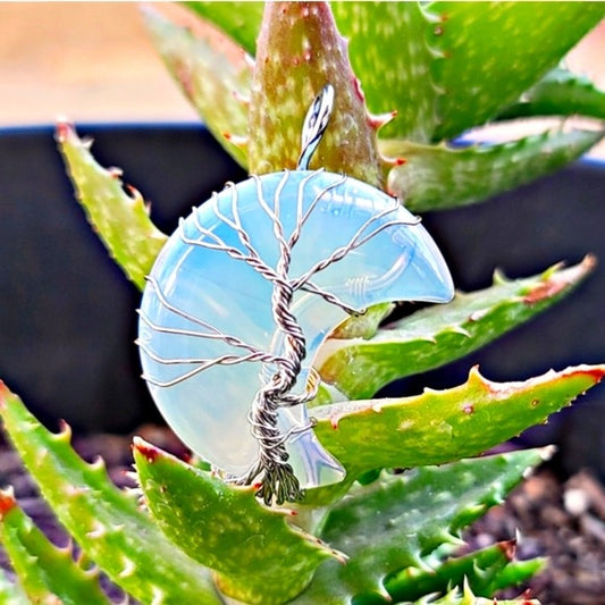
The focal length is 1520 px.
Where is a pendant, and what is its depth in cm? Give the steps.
Pixel: (274, 310)
Opposite edges: (199, 453), (332, 89)
Span in pixels = sqrt((332 - 199)**2 + (453 - 89)**2) = 388 px
Real span ~ 4.9 cm
Distance = focal length * real span / span in pixels = 1520 * 4.9 / 388 = 19.2 cm
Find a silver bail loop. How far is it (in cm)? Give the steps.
Pixel: (316, 125)
Opposite edges: (300, 169), (329, 84)
Span in pixels = sqrt((329 - 300)**2 + (169 - 84)**2) = 90 px
Real span ~ 1.2 cm
Distance = focal length * real span / span in pixels = 1520 * 1.2 / 90 = 20.3 cm
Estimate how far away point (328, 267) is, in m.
0.191
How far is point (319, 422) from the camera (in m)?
0.199
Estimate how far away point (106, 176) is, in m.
0.231
